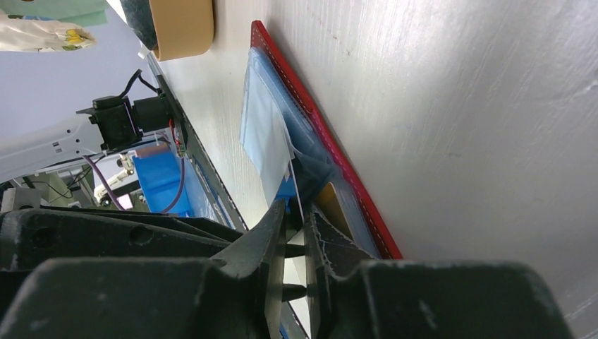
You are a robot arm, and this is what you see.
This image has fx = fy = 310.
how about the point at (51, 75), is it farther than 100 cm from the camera No
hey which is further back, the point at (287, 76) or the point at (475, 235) The point at (287, 76)
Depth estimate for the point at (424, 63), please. 8.1 cm
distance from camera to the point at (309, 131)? 12.9 cm
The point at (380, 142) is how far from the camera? 10.5 cm
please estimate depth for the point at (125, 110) 53.3 cm
